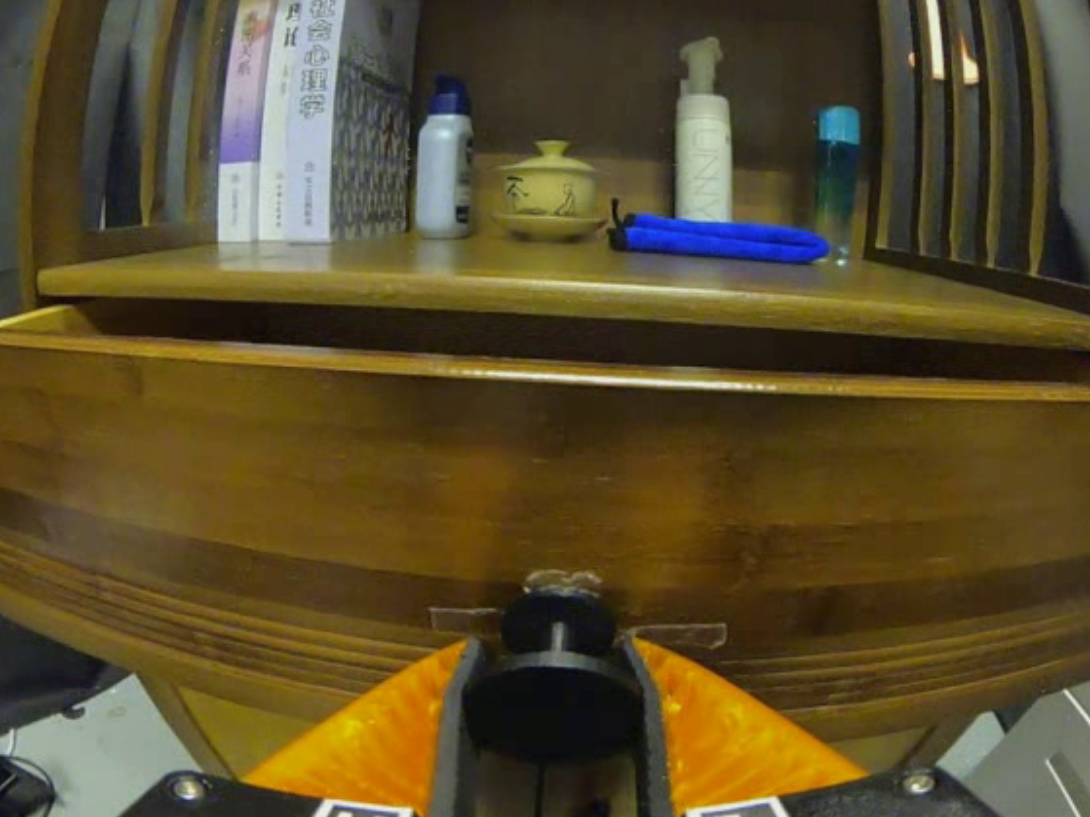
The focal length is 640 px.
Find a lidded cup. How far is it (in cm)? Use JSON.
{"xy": [548, 188], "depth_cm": 42.8}
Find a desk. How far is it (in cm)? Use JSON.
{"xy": [533, 281], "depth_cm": 22.5}
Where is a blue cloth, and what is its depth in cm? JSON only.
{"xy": [722, 238], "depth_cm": 38.7}
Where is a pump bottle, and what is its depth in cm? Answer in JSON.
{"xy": [704, 139], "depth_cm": 44.9}
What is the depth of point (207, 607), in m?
0.150
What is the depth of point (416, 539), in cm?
14.2
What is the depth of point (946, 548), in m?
0.136
